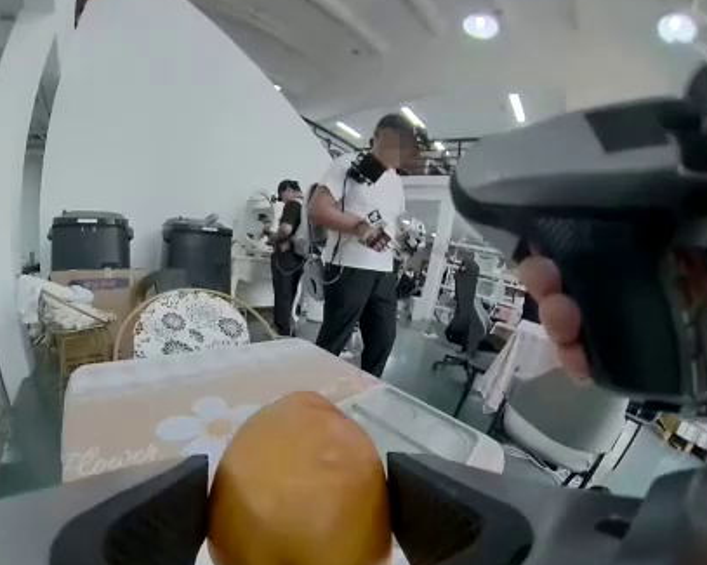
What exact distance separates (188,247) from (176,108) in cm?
155.8

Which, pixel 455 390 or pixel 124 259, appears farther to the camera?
pixel 455 390

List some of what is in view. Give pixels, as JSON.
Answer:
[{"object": "bun", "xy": [301, 508]}]

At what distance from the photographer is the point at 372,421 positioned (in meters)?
0.412

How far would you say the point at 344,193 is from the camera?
1.221 metres

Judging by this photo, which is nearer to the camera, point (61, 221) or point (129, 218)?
point (61, 221)

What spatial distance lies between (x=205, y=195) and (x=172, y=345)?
7.560 feet

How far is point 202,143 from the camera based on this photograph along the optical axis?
2.305 m

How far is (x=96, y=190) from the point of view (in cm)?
159.2

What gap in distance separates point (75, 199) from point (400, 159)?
2508 millimetres

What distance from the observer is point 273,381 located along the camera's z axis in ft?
1.599

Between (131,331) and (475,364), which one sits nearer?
(131,331)

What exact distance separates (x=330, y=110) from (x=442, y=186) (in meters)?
3.971

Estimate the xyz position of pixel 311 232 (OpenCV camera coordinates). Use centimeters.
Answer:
(-34.7, -43.9, 225.6)

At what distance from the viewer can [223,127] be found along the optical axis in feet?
8.037

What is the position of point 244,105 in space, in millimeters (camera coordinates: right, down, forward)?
(-1107, -2046, 2585)

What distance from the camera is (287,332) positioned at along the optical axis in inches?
101.04

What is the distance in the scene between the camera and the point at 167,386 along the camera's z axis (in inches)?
14.38
